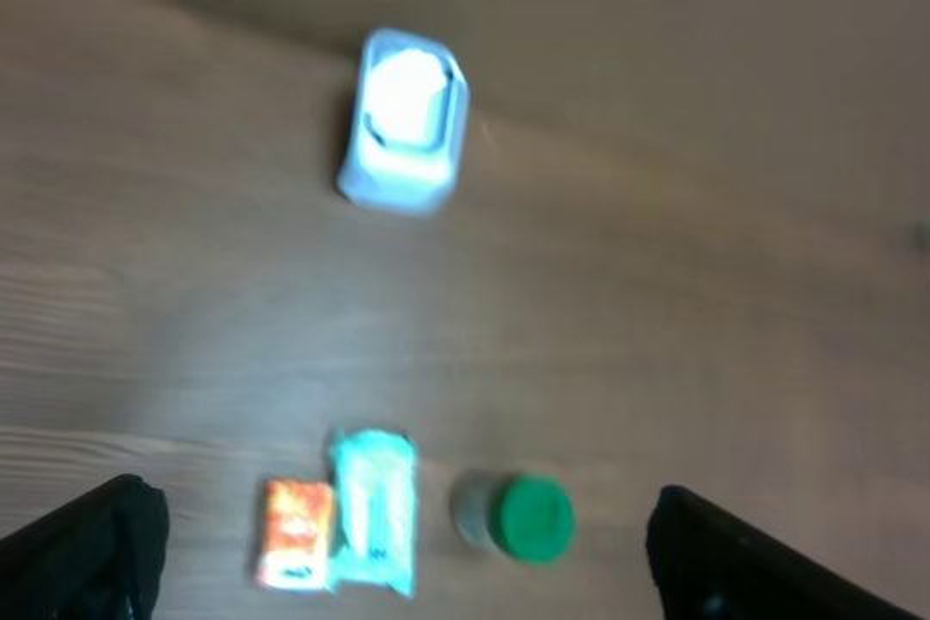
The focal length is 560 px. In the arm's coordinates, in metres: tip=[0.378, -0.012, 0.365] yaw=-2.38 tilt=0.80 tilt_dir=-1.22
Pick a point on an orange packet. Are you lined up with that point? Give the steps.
Orange packet: at (293, 562)
Spot straight below the gripper: (213, 467)
Offset right in the image ≈ 0.060 m
Offset up in the image ≈ -0.065 m
Image right, in the arm's axes = (cos(yaw), sin(yaw)) = (cos(-2.38), sin(-2.38)) = (-0.724, -0.690)
Image up, in the arm's axes = (-sin(yaw), cos(yaw)) = (0.690, -0.724)
Move = offset right × image right + offset up × image up = 0.060 × (-0.724, -0.690) + (-0.065) × (0.690, -0.724) = (-0.088, 0.006) m
Target = tip + move = (0.378, -0.012) + (-0.088, 0.006) = (0.290, -0.006) m
Distance to move = √((-0.088)² + 0.006²) = 0.088 m
Lined up (within 0.02 m)? 0.088 ≥ 0.02, so no
